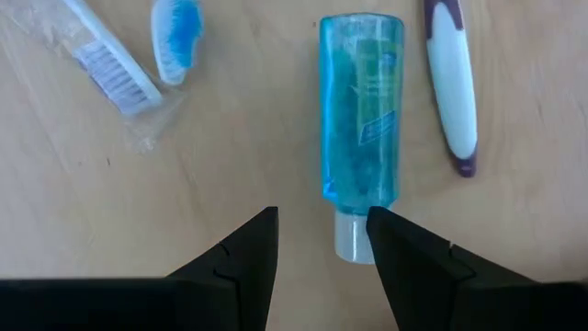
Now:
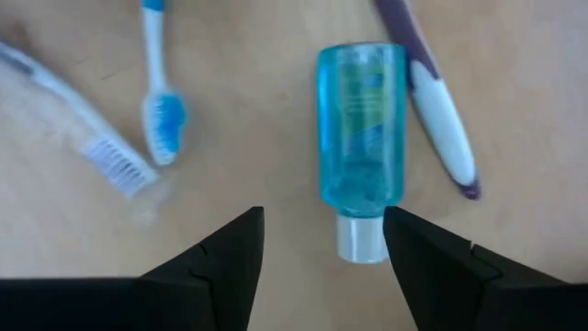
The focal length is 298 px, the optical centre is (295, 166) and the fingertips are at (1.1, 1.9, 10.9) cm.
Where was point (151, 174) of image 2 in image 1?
[155, 93]
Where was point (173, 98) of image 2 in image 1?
[189, 3]
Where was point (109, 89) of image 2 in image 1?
out of view
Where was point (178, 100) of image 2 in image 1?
[195, 7]
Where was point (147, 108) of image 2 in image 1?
[157, 12]
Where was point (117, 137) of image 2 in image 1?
[118, 43]
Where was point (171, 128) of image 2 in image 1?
[184, 39]
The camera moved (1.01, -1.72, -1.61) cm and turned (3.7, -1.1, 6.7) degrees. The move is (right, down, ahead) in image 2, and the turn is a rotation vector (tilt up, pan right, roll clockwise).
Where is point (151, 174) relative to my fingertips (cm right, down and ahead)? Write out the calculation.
In image 1: (155, 93)
Lens distortion: small
Without the rotation = (155, 93) rotated by (-3.7, 1.1, -6.7) degrees = (157, 130)
Parallax in y = 130 - 174 = -44 px
Pixels from centre = 130 - 166 = -36 px
Depth = (focal length * move down - pixels from centre * move ahead) / parallax = (298 * (-1.72) - (-36) * (-1.61)) / (-44) = (-512.56 - 57.96) / (-44) = -570.52 / (-44) = 13.0 cm
Right of the camera = (x - centre x) * depth / focal length = (151 - 295) * 13.0 / 298 = -6.3 cm
Down from the camera = (y - centre y) * depth / focal length = (174 - 166) * 13.0 / 298 = 0.3 cm
From the fingertips = (right, down, depth) - fingertips = (-6.3, 0.3, 13.0) - (1.1, 1.9, 10.9) = (-7.4, -1.6, 2.1) cm
Between the fingers? no
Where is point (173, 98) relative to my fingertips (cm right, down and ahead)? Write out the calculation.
In image 1: (189, 3)
Lens distortion: small
Without the rotation = (189, 3) rotated by (-3.7, 1.1, -6.7) degrees = (182, 41)
Parallax in y = 41 - 98 = -57 px
Pixels from centre = 41 - 166 = -125 px
Depth = (focal length * move down - pixels from centre * move ahead) / parallax = (298 * (-1.72) - (-125) * (-1.61)) / (-57) = (-512.56 - 201.25) / (-57) = -713.81 / (-57) = 12.5 cm
Right of the camera = (x - centre x) * depth / focal length = (173 - 295) * 12.5 / 298 = -5.1 cm
Down from the camera = (y - centre y) * depth / focal length = (98 - 166) * 12.5 / 298 = -2.9 cm
From the fingertips = (right, down, depth) - fingertips = (-5.1, -2.9, 12.5) - (1.1, 1.9, 10.9) = (-6.2, -4.8, 1.6) cm
Between the fingers? no
